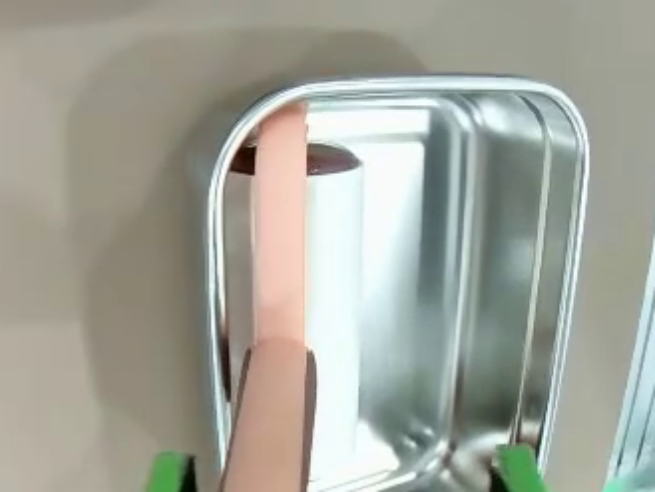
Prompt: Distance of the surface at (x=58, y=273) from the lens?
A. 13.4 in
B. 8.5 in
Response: B. 8.5 in

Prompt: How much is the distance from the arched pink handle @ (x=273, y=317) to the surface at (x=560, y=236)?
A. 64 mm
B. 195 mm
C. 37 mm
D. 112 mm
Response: D. 112 mm

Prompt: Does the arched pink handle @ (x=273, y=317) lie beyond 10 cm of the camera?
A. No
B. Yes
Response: B. Yes

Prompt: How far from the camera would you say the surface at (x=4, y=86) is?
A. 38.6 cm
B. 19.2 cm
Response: B. 19.2 cm

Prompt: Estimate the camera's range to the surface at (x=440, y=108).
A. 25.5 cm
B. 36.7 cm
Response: A. 25.5 cm

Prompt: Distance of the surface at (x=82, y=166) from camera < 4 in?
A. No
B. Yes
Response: A. No

